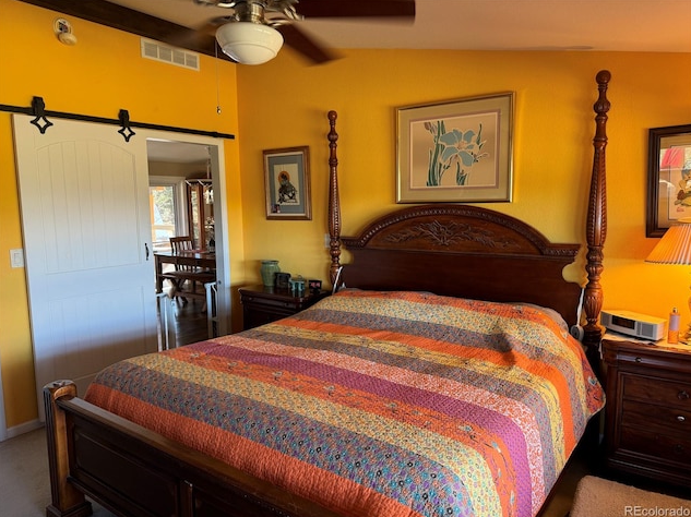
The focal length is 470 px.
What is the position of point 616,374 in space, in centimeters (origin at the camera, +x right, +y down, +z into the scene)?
(136, 59, 238)

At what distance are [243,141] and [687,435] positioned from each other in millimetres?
3783

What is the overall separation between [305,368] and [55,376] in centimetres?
212

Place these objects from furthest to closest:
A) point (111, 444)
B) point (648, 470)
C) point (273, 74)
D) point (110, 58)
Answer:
point (273, 74) > point (110, 58) > point (648, 470) > point (111, 444)

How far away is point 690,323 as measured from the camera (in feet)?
7.81

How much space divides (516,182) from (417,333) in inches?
45.3

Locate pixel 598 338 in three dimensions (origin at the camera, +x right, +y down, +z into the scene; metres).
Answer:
(1.44, 0.45, 2.67)

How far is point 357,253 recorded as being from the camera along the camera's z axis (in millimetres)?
3598

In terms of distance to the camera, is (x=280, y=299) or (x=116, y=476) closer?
(x=116, y=476)

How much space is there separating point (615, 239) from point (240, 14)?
228 centimetres

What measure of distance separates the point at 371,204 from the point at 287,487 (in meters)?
2.46

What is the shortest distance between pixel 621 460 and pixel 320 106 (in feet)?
10.1

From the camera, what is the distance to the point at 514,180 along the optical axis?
116 inches

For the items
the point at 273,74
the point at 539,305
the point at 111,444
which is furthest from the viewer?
the point at 273,74

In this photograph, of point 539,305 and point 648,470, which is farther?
point 539,305

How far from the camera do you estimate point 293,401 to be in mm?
1741

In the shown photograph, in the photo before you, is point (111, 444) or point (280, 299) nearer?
point (111, 444)

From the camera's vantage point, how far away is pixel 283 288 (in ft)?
12.8

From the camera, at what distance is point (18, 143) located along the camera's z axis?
9.61ft

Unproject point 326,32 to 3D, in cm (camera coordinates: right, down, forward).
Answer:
(-11, -135, 281)

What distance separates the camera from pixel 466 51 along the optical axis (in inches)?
119

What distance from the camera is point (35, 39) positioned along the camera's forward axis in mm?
2987

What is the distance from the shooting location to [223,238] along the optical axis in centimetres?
426
